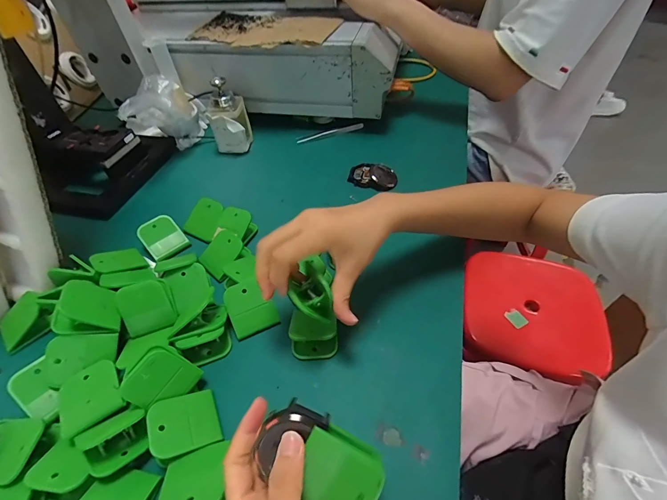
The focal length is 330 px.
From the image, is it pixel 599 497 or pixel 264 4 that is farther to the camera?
pixel 264 4

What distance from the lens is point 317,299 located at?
0.981ft

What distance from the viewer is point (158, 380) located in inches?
11.30

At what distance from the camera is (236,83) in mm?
599

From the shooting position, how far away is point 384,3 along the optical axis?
518mm

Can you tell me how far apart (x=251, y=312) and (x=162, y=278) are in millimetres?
113

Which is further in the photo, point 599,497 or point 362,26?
point 362,26

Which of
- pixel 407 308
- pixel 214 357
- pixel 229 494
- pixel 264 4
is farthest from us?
pixel 264 4

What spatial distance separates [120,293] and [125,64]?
0.450m

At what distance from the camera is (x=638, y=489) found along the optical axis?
0.758 ft

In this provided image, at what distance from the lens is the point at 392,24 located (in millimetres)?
547

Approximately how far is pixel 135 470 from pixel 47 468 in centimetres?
6.2

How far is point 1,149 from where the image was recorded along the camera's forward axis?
313 millimetres

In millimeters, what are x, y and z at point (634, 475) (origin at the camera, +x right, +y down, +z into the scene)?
(214, 161, 237)

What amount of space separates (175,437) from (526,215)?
396mm

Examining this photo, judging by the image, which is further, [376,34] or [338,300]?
[376,34]

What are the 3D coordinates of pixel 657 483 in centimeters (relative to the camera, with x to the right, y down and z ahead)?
(22.0, 15.8, 22.6)

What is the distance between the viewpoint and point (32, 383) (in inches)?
11.93

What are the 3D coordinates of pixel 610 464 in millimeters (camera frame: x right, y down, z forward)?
(209, 163, 252)

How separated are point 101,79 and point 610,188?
282.3 centimetres

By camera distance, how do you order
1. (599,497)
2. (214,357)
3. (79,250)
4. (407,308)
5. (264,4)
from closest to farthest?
(599,497), (214,357), (407,308), (79,250), (264,4)

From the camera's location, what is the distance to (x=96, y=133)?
530mm

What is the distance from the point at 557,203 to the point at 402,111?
1.297 feet
